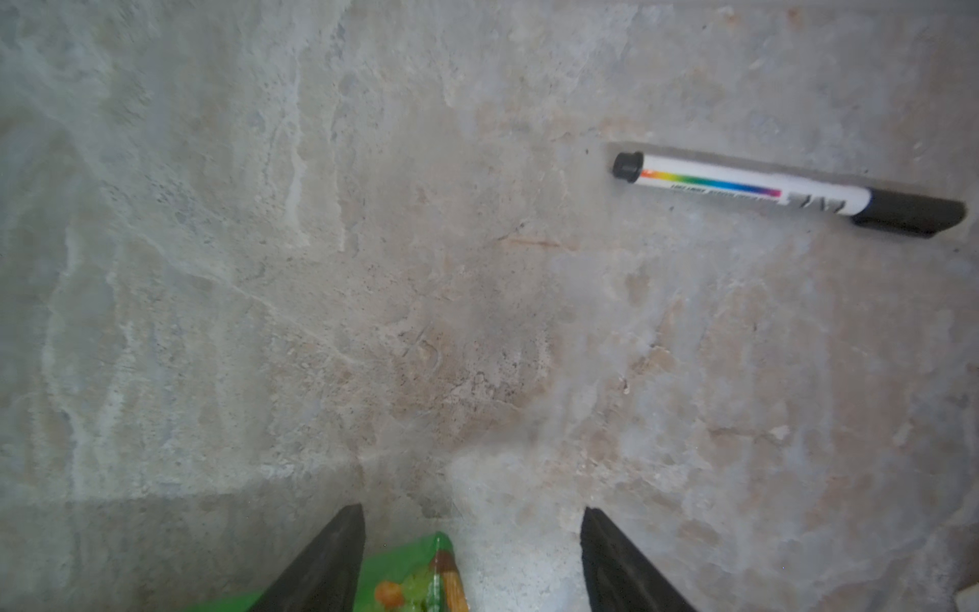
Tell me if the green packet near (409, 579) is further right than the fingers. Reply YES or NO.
NO.
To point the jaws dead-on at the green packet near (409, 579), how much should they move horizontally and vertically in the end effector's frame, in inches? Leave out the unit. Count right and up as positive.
-0.8, -1.3
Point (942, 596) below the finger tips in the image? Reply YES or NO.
YES.
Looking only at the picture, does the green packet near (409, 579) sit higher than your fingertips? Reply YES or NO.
NO.
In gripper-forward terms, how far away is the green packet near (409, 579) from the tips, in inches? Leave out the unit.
0.2
